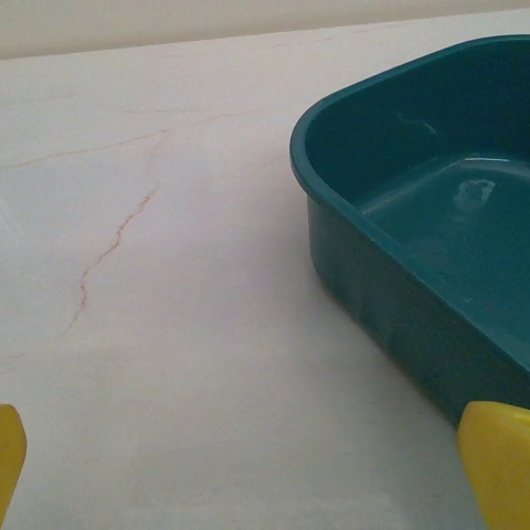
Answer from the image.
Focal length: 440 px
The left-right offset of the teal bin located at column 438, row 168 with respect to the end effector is 4.2 inches right.
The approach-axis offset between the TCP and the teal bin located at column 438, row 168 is 6.3 inches.
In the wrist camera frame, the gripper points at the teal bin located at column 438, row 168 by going up.
